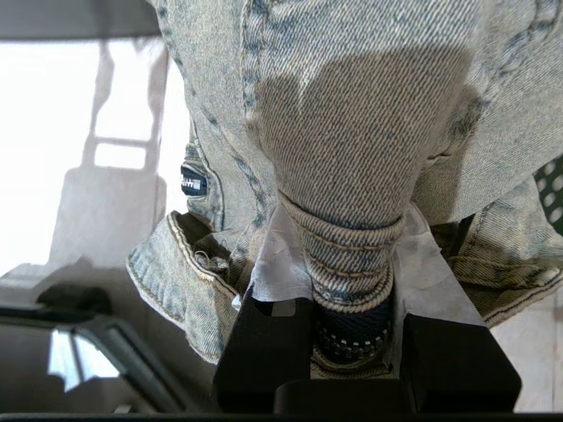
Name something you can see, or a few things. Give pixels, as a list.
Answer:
- denim garment [356,123]

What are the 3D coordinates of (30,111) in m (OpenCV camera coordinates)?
(-0.403, -0.160, 0.638)

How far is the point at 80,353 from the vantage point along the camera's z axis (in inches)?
15.58

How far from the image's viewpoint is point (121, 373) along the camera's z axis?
393 mm

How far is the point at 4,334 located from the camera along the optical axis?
40.1 centimetres

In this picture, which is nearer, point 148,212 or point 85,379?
point 85,379

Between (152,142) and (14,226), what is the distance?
256 mm

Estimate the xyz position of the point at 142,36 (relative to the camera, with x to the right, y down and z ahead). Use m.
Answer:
(-0.222, -0.281, 0.625)

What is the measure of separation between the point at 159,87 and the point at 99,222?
23.6 centimetres

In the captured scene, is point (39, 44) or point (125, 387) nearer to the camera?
point (125, 387)

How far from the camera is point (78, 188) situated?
627mm

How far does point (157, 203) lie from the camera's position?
24.40 inches

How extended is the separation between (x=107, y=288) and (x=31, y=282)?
120mm

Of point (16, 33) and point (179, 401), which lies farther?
point (16, 33)

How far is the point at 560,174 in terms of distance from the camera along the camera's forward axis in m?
0.410

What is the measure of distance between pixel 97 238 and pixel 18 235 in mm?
125

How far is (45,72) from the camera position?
25.19 inches

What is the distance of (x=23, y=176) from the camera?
633 mm
